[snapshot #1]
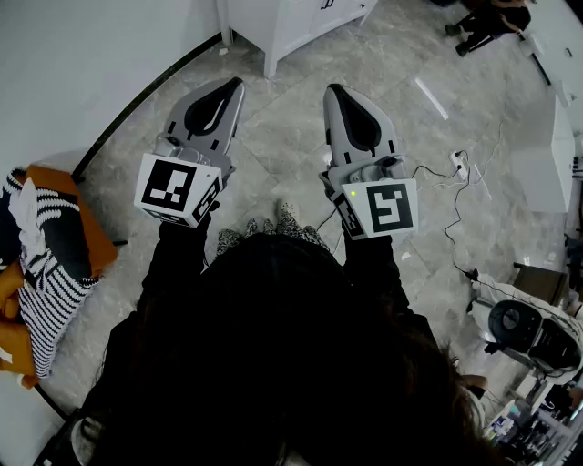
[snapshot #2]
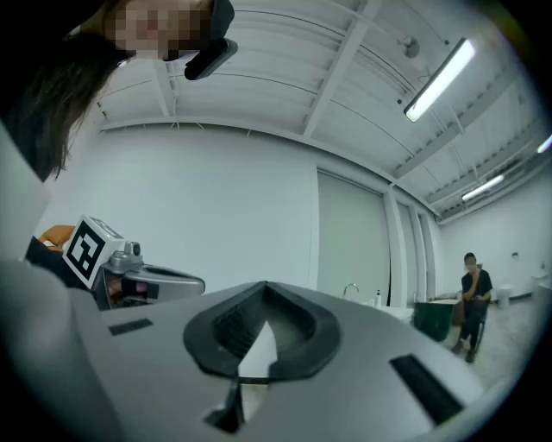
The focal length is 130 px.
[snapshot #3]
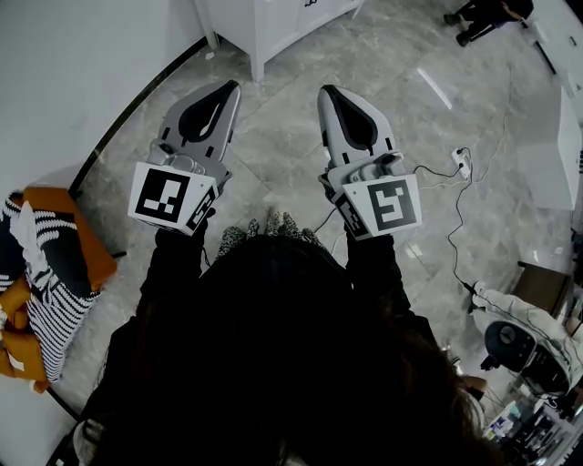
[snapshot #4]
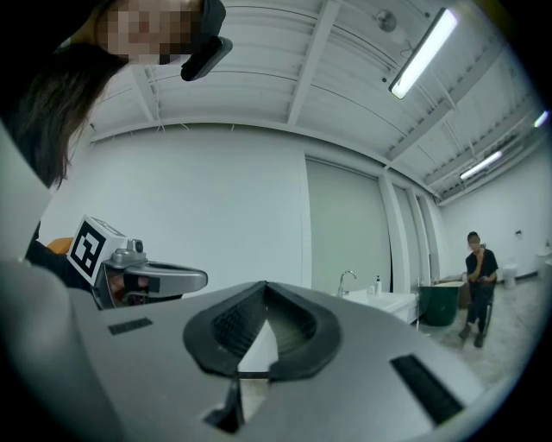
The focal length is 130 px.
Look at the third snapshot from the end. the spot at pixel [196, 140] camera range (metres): 1.32
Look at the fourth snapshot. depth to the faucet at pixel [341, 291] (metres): 0.97
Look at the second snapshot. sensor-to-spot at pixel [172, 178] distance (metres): 1.11
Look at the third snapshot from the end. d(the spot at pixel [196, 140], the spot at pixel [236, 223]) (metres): 1.19
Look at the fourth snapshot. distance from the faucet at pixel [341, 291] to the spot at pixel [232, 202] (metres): 1.26
